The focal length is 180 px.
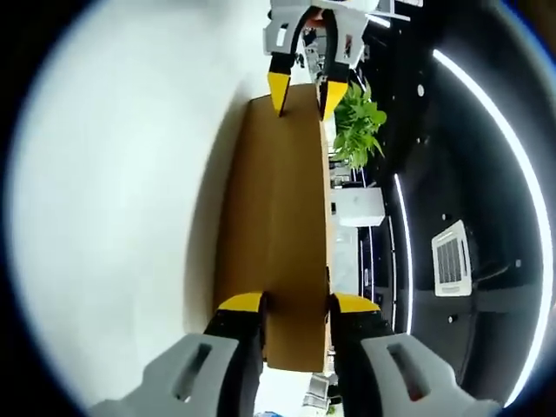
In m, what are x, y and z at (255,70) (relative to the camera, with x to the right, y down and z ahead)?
(-0.054, -0.216, 0.218)

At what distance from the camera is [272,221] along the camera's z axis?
0.13 m

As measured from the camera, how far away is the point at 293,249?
0.12m

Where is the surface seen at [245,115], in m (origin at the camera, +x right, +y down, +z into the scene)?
(-0.055, -0.115, 0.194)

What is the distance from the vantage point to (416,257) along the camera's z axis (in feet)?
9.50

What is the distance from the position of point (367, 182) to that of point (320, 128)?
17.159 feet

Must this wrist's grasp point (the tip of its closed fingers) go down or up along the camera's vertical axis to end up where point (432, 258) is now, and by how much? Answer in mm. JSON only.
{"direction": "down", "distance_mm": 757}

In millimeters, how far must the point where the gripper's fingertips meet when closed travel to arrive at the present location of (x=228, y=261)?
62

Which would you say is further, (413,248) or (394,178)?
(394,178)

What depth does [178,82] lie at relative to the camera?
0.09 metres

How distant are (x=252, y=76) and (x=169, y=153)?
197 millimetres

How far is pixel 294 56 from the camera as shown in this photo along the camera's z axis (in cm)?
12.9

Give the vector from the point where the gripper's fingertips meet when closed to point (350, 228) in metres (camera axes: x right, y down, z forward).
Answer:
(1.735, 0.441, 5.037)

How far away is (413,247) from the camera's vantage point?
3.05m

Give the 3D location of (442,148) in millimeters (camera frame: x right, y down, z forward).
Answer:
(2306, -945, 1953)

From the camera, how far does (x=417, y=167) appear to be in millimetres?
2777

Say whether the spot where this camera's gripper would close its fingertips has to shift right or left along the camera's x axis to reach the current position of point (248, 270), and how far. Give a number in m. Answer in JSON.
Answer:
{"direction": "left", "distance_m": 0.041}

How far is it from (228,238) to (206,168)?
0.06m

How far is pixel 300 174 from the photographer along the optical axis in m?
0.14

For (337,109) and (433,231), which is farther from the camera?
(433,231)

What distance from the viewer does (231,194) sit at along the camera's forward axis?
15.3cm

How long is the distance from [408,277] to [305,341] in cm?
422.7

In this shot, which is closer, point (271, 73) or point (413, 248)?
point (271, 73)

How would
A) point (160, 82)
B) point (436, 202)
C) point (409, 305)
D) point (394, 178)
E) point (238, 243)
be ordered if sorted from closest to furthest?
point (160, 82) < point (238, 243) < point (436, 202) < point (409, 305) < point (394, 178)

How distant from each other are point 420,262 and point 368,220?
2.32m

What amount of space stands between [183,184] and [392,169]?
14.934ft

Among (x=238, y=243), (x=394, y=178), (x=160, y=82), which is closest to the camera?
(x=160, y=82)
